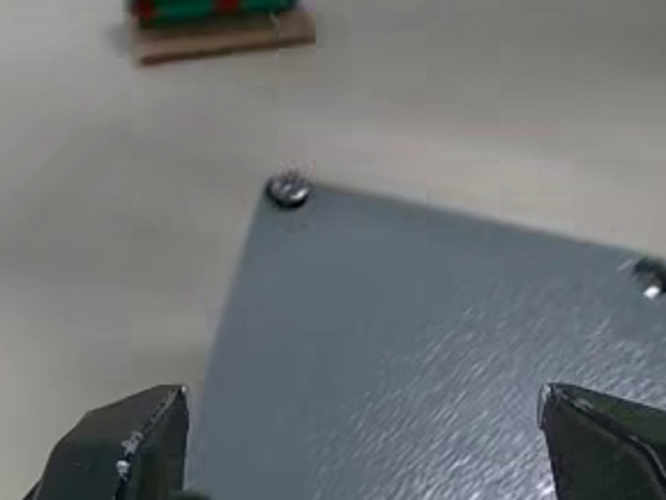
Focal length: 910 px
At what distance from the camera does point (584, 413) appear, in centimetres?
8.8 centimetres
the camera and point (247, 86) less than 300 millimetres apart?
yep
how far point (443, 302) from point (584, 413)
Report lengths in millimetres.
63 millimetres
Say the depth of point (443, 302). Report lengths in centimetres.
15.0 centimetres
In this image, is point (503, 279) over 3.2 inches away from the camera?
yep
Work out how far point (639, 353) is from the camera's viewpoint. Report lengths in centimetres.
14.8 centimetres
